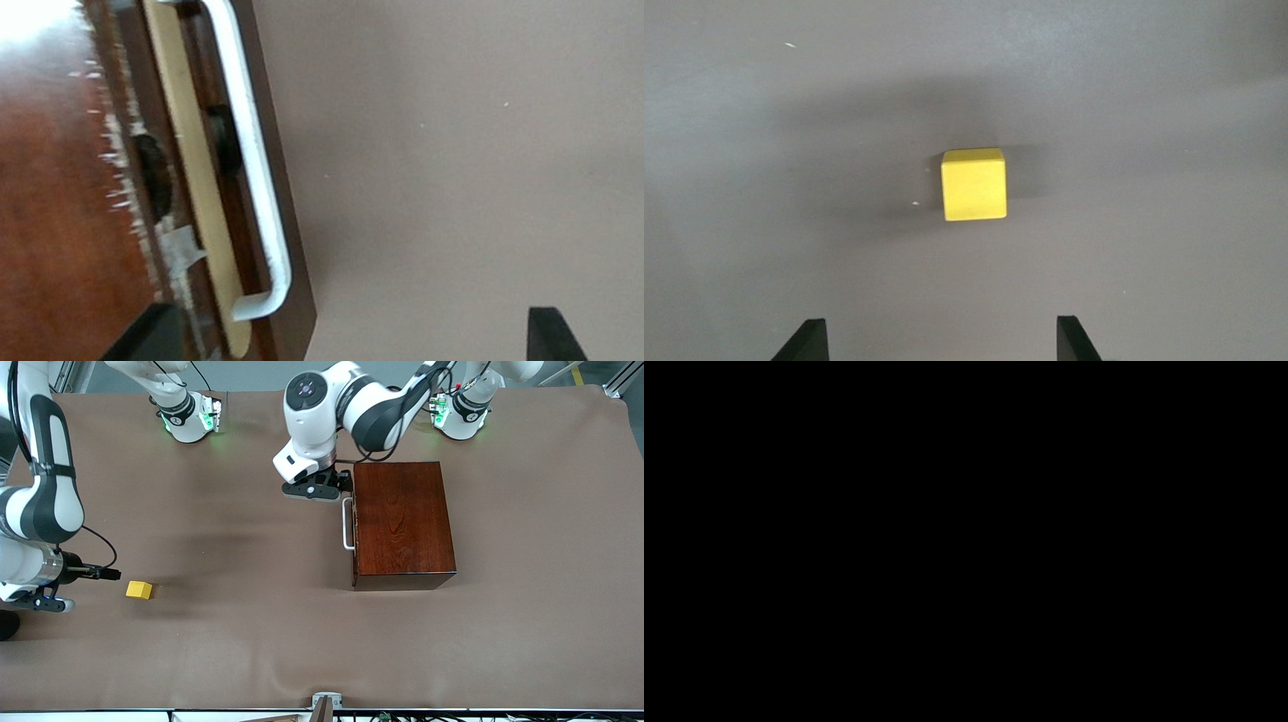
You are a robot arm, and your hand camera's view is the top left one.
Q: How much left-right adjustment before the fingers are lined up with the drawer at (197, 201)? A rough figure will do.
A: 8 centimeters to the left
